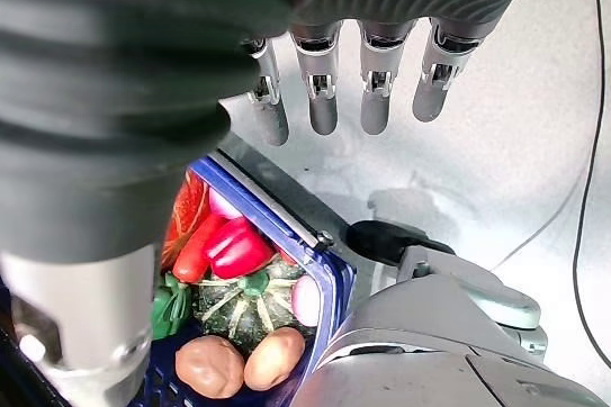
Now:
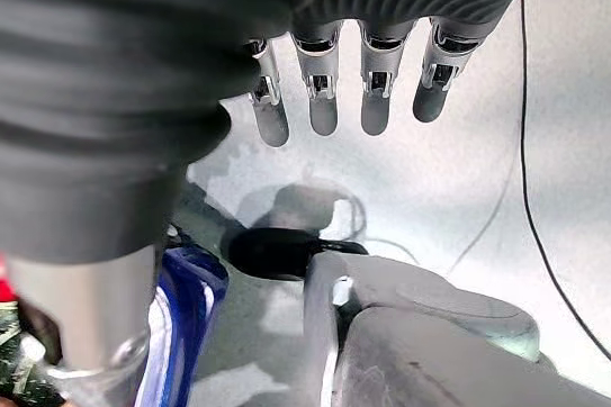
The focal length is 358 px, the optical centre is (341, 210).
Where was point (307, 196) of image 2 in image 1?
[400, 203]
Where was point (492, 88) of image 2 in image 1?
[571, 93]
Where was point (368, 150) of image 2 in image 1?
[452, 161]
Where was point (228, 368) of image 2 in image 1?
hidden
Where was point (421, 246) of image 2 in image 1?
[505, 243]
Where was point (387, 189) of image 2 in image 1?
[471, 194]
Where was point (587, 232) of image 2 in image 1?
out of view
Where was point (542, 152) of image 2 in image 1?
out of view
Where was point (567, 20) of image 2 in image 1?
out of view
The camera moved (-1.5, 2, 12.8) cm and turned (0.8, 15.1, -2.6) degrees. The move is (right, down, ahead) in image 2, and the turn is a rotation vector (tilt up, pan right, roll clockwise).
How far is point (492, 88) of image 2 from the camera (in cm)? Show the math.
Same point in image 1: (571, 93)
Lens distortion: small
With the camera's turn undone = (571, 93) rotated by (-0.8, -15.1, 2.6) degrees = (458, 119)
Disparity in x = 458 - 492 = -34 px
Pixels from centre = 458 - 341 = 117 px
Depth = (focal length * move right - pixels from centre * move ahead) / disparity = (358 * (-1.5) - 117 * 12.8) / (-34) = (-537 - 1497.6) / (-34) = -2034.6 / (-34) = 59.8 cm
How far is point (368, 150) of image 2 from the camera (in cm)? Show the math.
Same point in image 1: (452, 161)
Lens distortion: small
With the camera's turn undone = (452, 161) rotated by (-0.8, -15.1, 2.6) degrees = (356, 171)
Disparity in y = 171 - 150 = 21 px
Pixels from centre = 171 - 210 = -39 px
Depth = (focal length * move down - pixels from centre * move ahead) / disparity = (358 * 2 - (-39) * 12.8) / 21 = (716 - (-499.2)) / 21 = 1215.2 / 21 = 57.9 cm
